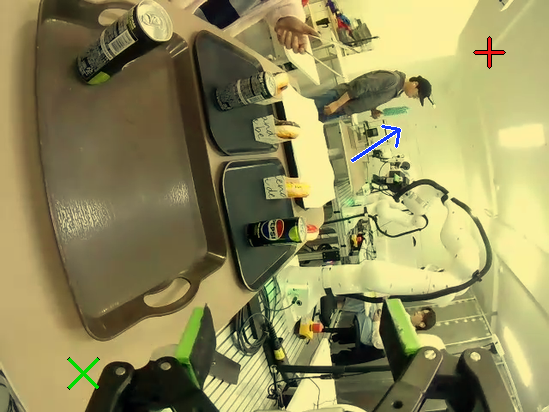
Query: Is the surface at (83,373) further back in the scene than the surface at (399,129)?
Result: no
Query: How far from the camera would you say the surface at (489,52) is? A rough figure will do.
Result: 315 centimetres
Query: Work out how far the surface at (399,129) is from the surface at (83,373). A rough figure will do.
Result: 503 centimetres
